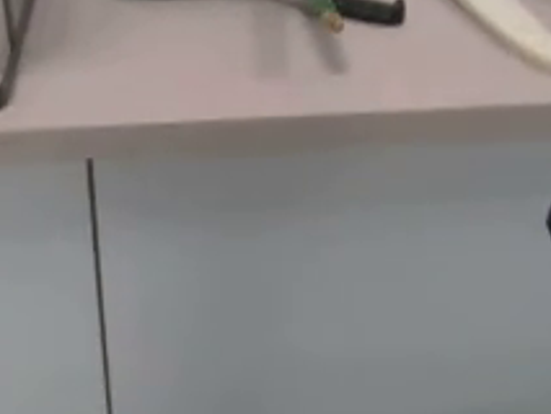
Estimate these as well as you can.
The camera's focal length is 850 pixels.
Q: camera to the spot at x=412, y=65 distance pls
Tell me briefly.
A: Maybe 44 cm.
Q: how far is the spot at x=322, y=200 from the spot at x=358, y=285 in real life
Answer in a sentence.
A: They're about 7 cm apart.
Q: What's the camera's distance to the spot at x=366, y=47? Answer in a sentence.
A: I'd estimate 45 cm.
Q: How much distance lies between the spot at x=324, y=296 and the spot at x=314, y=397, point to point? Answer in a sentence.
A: I'd say 9 cm.
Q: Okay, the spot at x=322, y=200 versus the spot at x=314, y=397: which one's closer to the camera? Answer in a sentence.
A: The spot at x=322, y=200 is closer.
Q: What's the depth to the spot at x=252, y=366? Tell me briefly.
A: Roughly 52 cm from the viewpoint.
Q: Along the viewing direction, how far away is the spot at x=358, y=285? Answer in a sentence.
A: It's 49 cm away.
